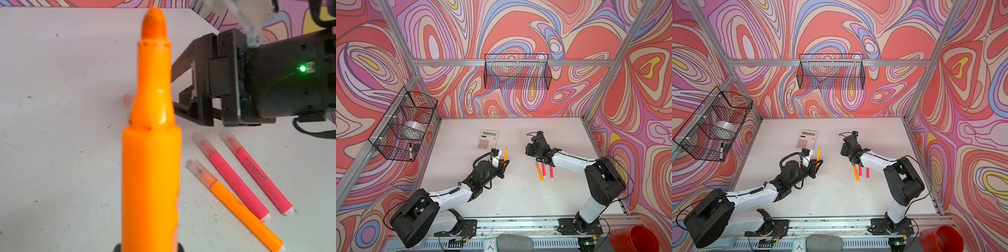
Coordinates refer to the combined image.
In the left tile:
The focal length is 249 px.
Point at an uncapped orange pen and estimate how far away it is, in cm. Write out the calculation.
Pixel: (150, 170)
Endpoints: (122, 176), (180, 177)
Span in the image = √((180 - 122)² + (177 - 176)²) = 58 px
Physical span ≈ 1.5 cm
Depth = focal length × physical span / span in the image = 249 × 1.5 / 58 = 6.4 cm
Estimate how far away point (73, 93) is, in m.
0.35
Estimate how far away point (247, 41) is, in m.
0.20
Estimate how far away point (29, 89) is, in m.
0.33
